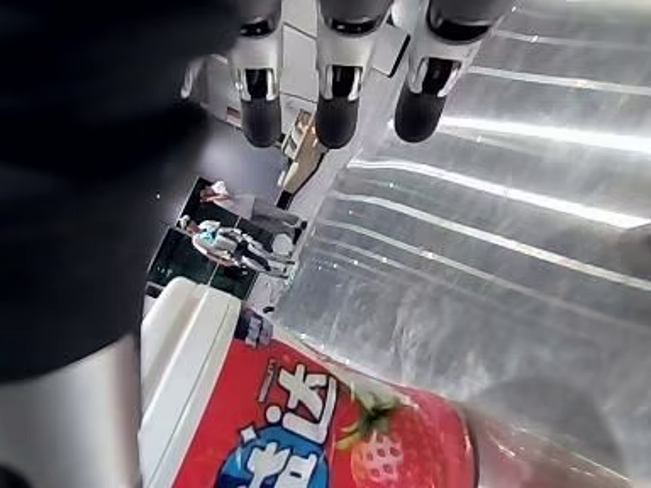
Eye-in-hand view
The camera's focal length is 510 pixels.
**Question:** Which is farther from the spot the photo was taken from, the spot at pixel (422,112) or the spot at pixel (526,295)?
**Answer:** The spot at pixel (526,295)

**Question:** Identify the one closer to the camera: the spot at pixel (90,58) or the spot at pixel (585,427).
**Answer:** The spot at pixel (90,58)

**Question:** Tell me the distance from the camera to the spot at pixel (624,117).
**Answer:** ~24.7 cm

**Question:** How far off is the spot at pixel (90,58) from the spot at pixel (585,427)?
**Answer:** ~21.5 cm

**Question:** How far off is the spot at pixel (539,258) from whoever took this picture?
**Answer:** ~25.7 cm

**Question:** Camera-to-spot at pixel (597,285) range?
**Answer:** ~22.6 cm

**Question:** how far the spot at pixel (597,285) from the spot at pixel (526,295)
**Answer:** ~3.3 cm

